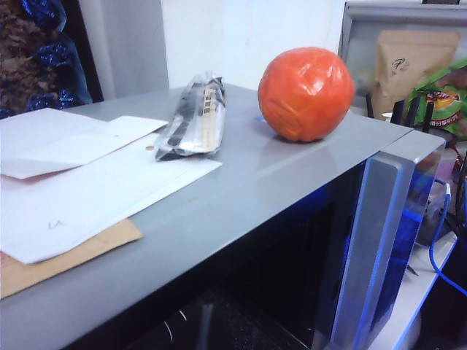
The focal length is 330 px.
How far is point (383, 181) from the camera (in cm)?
26.9
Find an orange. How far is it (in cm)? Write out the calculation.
Position in the image: (307, 93)
Edge pixels: (269, 125), (342, 60)
Apparent size = √((342 - 269)² + (125 - 60)²) = 98 px
Real size ≈ 7.3 cm
Depth = focal length × real size / apparent size = 330 × 7.3 / 98 = 24.6 cm
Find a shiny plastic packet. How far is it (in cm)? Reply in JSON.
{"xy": [191, 116], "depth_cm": 30.1}
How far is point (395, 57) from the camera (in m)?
0.920
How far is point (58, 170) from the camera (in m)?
0.219
